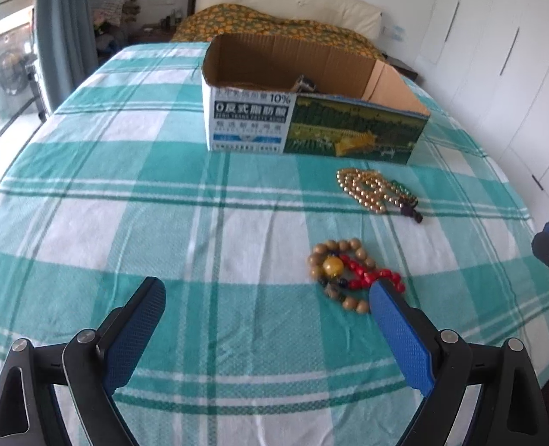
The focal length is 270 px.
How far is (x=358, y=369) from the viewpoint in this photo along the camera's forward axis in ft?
0.553

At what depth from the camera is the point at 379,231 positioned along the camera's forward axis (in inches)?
10.14

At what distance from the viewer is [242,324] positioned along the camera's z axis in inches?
7.04

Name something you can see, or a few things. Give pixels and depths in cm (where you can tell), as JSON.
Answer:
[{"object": "wooden bracelet", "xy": [339, 272]}, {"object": "checked table", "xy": [95, 223], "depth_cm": 20.3}]

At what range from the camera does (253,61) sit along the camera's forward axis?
380mm

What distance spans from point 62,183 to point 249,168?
21.3 centimetres

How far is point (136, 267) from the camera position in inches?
7.41

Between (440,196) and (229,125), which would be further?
(440,196)

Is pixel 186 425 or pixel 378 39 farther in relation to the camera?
pixel 378 39

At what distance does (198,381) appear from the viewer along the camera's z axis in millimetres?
147

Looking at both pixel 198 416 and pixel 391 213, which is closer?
pixel 198 416

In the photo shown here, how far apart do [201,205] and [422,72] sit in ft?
9.848

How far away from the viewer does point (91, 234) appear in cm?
19.6

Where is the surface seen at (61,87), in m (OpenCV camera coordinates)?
(-1.319, -0.818, 1.093)

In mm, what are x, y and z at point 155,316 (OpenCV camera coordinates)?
(-49, 40, 99)

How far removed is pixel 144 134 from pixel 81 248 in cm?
17.3

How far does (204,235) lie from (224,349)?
9.7 centimetres

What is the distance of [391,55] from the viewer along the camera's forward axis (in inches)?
87.16
